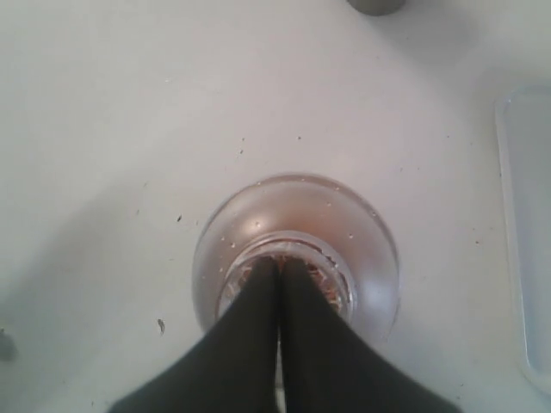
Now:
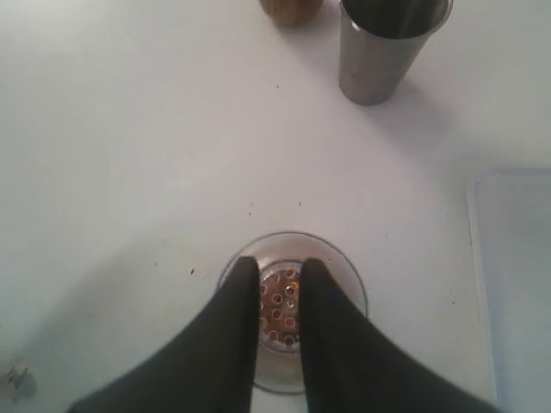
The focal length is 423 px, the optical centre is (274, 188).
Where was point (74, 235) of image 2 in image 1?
[41, 183]
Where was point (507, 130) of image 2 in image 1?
[544, 39]
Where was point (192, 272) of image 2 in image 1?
[179, 219]
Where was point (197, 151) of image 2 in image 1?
[176, 79]
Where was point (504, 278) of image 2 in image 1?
[535, 213]
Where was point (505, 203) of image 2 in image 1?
[540, 127]
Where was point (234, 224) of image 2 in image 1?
[224, 164]
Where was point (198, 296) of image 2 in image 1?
[187, 246]
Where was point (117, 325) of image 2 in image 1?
[98, 281]
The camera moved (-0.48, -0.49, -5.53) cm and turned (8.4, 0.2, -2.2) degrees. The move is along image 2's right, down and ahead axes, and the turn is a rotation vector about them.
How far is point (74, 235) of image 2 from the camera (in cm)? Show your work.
Same point in image 1: (41, 183)
Lens distortion: small
Corrected for the turn = (41, 183) rotated by (-8.4, -0.2, 2.2) degrees = (36, 236)
Disparity in x = 36 - 74 = -38 px
Pixels from centre = 36 - 274 = -238 px
Depth = (focal length × move right - pixels from centre × move ahead) / disparity = (423 × (-0.48) - (-238) × (-5.53)) / (-38) = (-203.04 - 1316.14) / (-38) = -1519.18 / (-38) = 40.0 cm
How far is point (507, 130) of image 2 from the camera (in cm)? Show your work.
Same point in image 1: (544, 39)
Lens distortion: small
Corrected for the turn = (544, 39) rotated by (-8.4, -0.2, 2.2) degrees = (536, 116)
Disparity in x = 536 - 507 = 29 px
Pixels from centre = 536 - 274 = 262 px
Depth = (focal length × move right - pixels from centre × move ahead) / disparity = (423 × (-0.48) - 262 × (-5.53)) / 29 = (-203.04 - (-1448.86)) / 29 = 1245.82 / 29 = 43.0 cm
